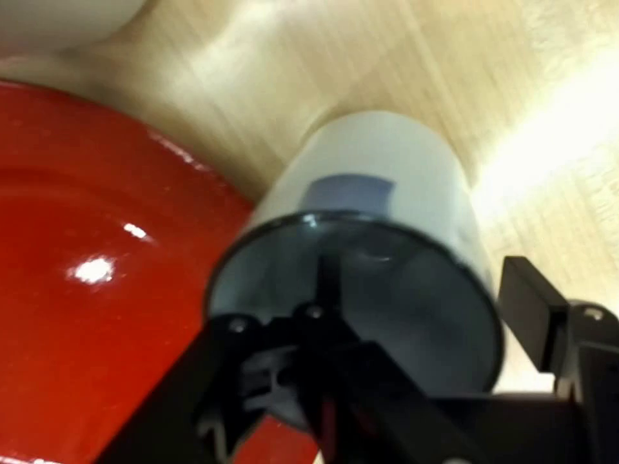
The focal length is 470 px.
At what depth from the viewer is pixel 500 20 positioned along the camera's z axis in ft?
0.573

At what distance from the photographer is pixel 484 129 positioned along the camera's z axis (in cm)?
19.0

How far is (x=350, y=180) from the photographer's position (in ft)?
0.440

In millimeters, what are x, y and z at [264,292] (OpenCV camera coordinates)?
(-13, 18, 141)

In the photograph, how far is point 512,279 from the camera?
154 millimetres

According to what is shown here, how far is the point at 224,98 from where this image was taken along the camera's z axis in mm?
193

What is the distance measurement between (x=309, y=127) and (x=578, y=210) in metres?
0.122

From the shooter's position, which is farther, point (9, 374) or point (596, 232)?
point (9, 374)

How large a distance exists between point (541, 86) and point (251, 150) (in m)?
0.120

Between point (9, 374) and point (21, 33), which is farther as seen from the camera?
point (9, 374)

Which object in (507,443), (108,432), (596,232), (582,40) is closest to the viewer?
(507,443)

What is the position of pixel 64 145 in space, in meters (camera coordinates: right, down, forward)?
(-0.093, -0.033, 0.188)

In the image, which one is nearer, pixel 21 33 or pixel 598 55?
pixel 21 33

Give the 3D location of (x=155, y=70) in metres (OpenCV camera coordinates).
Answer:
(-0.061, -0.064, 0.191)

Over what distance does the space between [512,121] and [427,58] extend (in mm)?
44

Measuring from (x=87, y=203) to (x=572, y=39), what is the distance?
8.09 inches

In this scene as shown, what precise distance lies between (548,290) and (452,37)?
10.3 cm

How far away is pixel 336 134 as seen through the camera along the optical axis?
0.568 ft

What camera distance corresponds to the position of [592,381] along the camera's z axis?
3.41 inches

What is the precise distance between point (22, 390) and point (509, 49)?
0.275m

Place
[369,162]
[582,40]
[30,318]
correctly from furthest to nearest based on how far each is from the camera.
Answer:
1. [30,318]
2. [582,40]
3. [369,162]

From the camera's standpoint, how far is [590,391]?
0.275 feet

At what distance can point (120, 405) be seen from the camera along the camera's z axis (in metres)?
0.249
